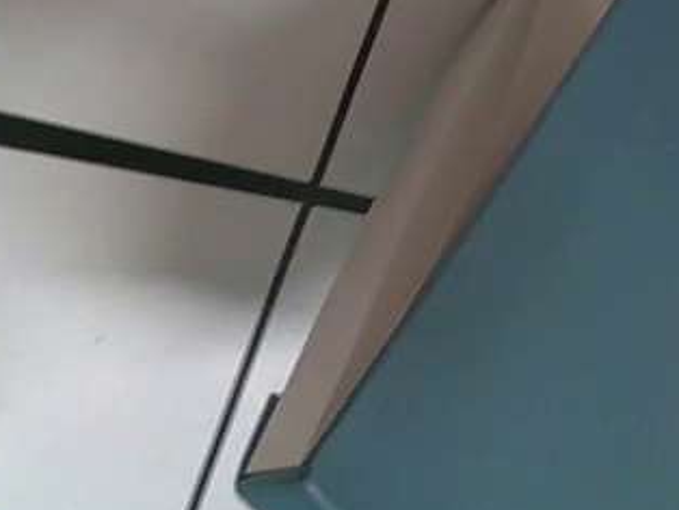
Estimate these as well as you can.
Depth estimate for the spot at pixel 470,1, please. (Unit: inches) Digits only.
7.0
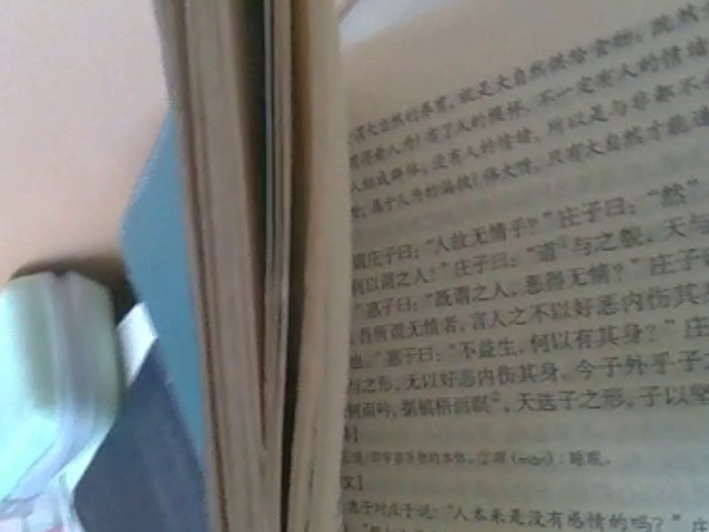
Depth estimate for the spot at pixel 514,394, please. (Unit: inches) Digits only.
6.2
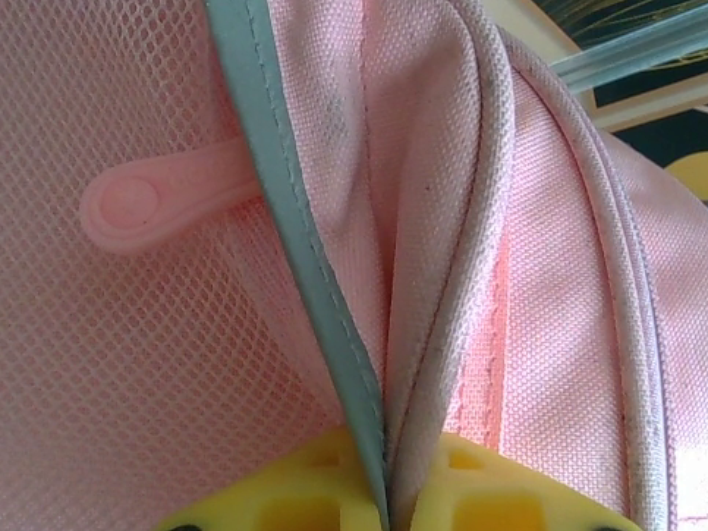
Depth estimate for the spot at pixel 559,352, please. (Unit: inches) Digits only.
4.4
